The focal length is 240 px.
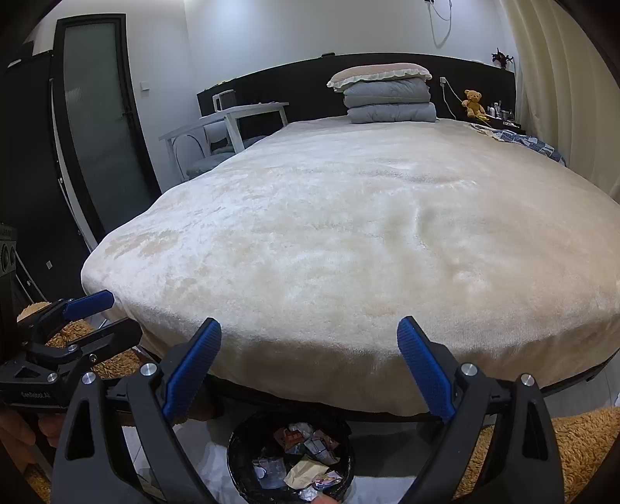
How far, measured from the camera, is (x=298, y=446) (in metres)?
0.402

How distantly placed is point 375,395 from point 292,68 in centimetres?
221.2

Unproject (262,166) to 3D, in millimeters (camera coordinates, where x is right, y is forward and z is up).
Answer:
(-111, 551, 224)

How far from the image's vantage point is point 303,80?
1607 mm

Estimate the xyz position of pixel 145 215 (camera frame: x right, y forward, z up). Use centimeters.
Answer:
(-39.1, 47.2, 10.2)

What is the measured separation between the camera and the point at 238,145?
1.150 metres

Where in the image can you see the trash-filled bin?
(290, 463)

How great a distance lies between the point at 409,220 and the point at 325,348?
0.583ft

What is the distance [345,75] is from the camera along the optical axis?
120.9 centimetres

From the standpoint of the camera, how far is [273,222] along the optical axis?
1.048ft

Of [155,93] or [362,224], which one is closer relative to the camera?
[362,224]

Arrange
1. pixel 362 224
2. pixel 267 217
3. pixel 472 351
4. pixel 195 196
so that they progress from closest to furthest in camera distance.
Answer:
pixel 472 351 → pixel 362 224 → pixel 267 217 → pixel 195 196

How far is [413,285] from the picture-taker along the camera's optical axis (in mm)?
199

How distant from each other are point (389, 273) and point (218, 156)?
1.618m

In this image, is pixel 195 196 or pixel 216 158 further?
pixel 216 158

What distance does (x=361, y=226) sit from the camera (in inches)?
10.90

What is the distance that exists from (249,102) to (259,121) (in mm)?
229

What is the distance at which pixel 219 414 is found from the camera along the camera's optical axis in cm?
50.7
